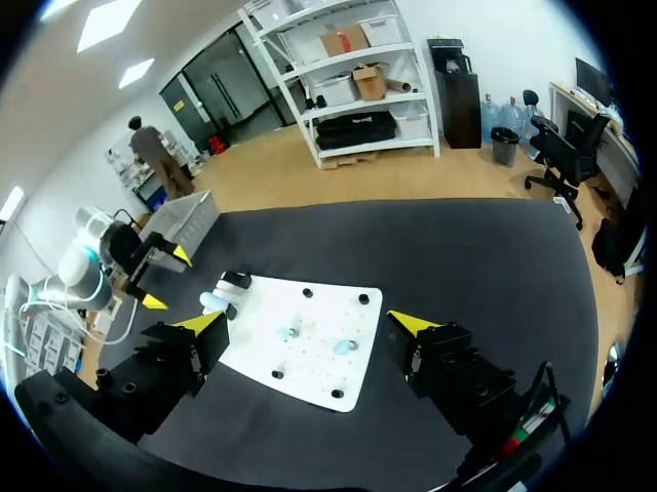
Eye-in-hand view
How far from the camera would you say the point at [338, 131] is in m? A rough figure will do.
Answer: about 1.8 metres
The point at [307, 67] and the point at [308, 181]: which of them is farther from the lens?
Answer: the point at [308, 181]
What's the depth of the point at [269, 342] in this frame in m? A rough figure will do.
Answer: about 0.3 metres
